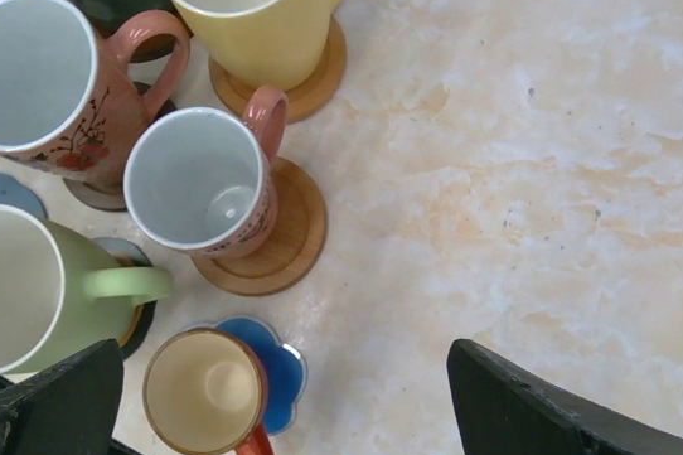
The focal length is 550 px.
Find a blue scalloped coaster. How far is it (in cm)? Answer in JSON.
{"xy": [281, 359], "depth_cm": 33.1}
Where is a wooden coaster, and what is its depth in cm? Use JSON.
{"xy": [260, 274], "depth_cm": 33.3}
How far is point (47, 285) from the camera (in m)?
0.329
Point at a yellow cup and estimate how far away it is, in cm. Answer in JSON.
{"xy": [256, 13], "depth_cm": 24.5}
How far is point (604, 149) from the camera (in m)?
0.320
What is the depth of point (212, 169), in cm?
30.7
